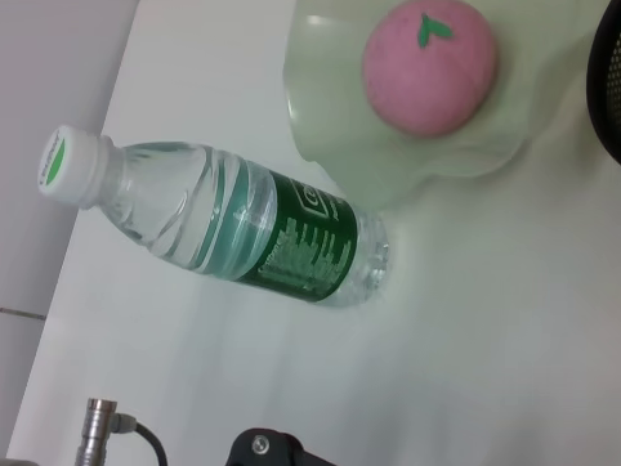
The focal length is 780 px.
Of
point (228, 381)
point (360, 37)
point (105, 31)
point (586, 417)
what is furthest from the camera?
point (105, 31)

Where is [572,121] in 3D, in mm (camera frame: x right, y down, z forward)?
(118, -50, 351)

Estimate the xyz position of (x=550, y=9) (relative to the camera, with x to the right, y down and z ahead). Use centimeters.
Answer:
(11.5, -10.6, 37.6)

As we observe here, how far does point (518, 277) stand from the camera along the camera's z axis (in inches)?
13.81

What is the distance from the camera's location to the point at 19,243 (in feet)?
2.55

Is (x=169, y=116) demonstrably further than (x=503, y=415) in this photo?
Yes

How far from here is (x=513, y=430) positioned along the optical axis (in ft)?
1.09

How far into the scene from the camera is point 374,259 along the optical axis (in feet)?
1.34

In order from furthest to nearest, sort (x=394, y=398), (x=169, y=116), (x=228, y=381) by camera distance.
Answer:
(x=169, y=116), (x=228, y=381), (x=394, y=398)

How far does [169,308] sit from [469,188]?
282mm

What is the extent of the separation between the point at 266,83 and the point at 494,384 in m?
0.30

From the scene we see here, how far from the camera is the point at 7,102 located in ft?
2.43

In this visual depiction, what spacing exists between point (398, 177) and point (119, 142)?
433 mm

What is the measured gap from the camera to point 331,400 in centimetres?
42.3

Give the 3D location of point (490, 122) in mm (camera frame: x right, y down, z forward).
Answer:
(88, -54, 381)

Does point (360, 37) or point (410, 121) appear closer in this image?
point (410, 121)

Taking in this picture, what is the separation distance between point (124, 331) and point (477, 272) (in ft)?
1.16

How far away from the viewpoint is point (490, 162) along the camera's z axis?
0.33 meters

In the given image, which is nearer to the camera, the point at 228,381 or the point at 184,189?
the point at 184,189

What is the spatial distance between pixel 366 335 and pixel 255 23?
28.8cm

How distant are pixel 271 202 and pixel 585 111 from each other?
0.15 meters

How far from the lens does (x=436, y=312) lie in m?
0.38

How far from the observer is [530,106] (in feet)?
1.20
